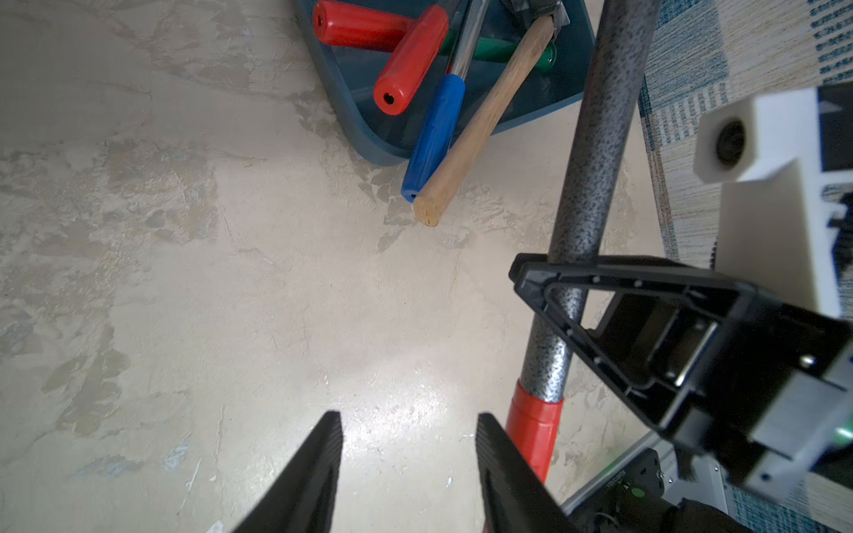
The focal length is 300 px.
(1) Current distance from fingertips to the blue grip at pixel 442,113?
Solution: About 23.2 centimeters
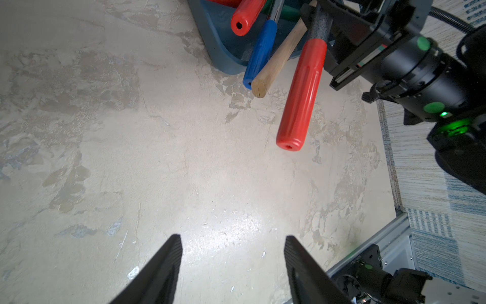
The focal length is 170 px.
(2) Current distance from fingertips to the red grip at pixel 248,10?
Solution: About 23.7 centimeters
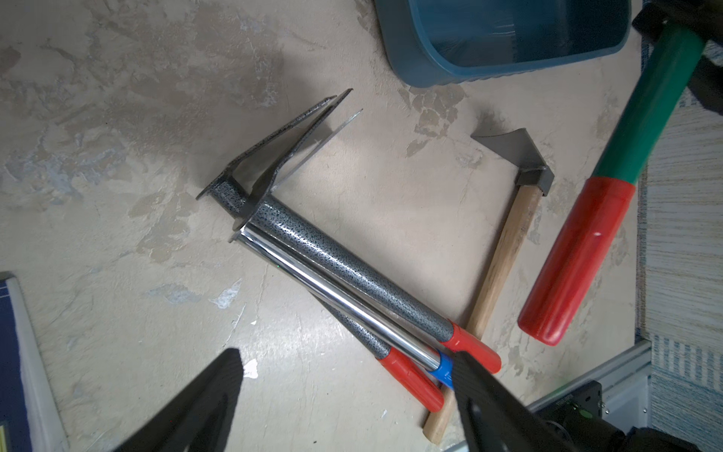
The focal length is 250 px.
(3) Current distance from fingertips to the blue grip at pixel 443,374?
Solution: About 21.9 centimeters
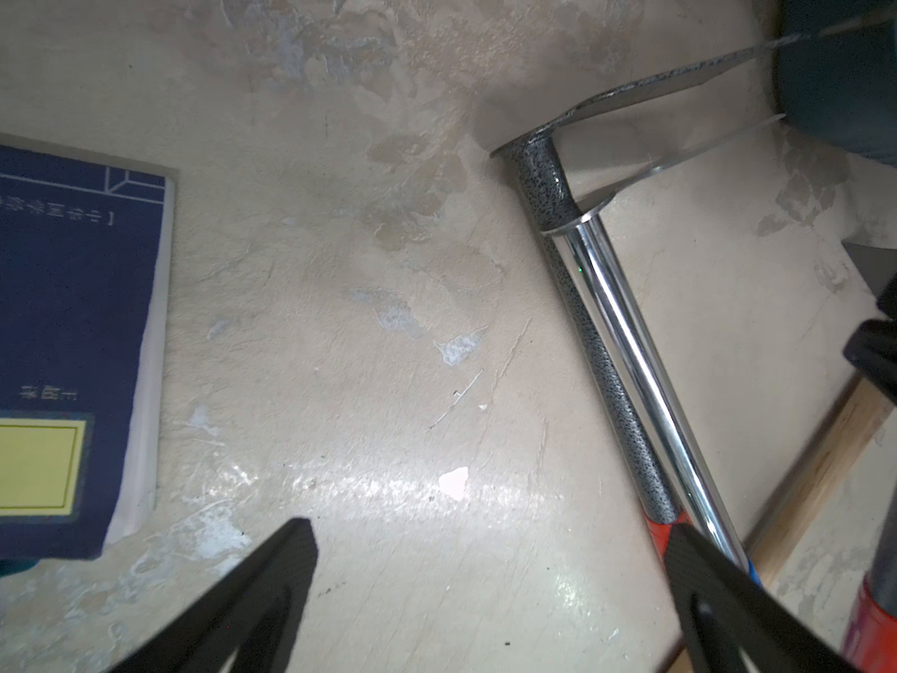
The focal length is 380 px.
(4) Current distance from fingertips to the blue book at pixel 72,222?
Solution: About 17.5 centimeters
